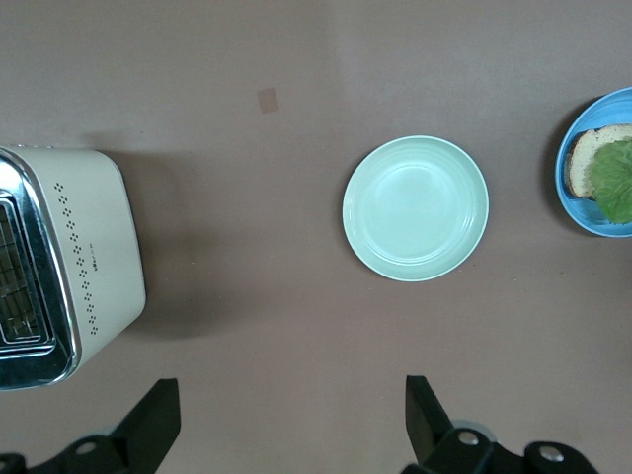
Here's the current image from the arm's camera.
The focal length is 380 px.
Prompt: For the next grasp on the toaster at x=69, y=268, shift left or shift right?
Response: Left.

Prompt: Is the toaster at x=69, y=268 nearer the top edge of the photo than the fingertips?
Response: Yes.

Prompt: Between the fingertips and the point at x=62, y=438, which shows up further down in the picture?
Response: The point at x=62, y=438.

